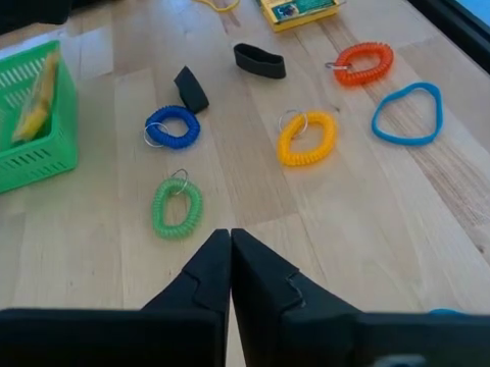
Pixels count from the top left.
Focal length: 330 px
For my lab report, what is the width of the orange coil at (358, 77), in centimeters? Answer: 5.4 cm.
